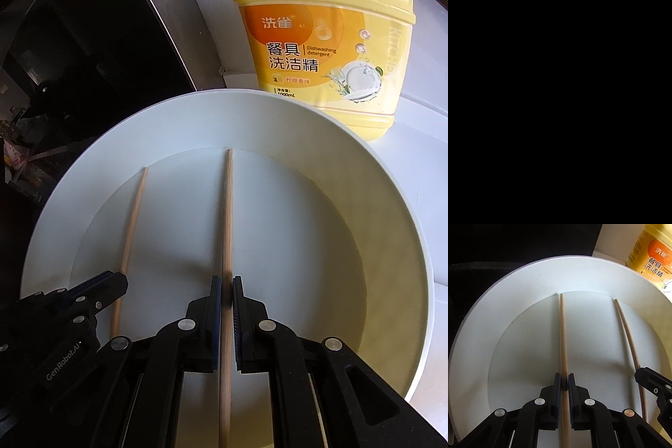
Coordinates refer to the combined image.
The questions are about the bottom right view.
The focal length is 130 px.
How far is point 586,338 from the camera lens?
148 millimetres

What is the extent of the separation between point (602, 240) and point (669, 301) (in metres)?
0.19

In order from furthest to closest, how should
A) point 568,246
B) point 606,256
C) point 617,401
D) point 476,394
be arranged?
point 606,256 → point 568,246 → point 617,401 → point 476,394

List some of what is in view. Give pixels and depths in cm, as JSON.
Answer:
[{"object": "white plate", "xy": [526, 288], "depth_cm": 13.3}]

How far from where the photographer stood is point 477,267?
0.734 ft

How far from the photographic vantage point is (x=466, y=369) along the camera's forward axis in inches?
3.26

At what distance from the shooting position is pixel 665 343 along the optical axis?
6.26 inches

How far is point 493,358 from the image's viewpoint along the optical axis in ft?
0.41

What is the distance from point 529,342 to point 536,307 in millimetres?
49

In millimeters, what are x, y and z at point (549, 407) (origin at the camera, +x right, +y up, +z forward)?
(-7, -45, 72)

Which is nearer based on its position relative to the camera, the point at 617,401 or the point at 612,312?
the point at 617,401

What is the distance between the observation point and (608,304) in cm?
17.4

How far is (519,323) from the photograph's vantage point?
5.74 inches

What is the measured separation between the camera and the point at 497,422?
54 mm

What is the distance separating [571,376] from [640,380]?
0.08 m

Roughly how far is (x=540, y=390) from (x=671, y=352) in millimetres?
205

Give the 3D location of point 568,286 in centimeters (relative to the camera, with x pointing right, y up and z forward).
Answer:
(1.0, 6.7, 16.4)

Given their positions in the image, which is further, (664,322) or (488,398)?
(664,322)
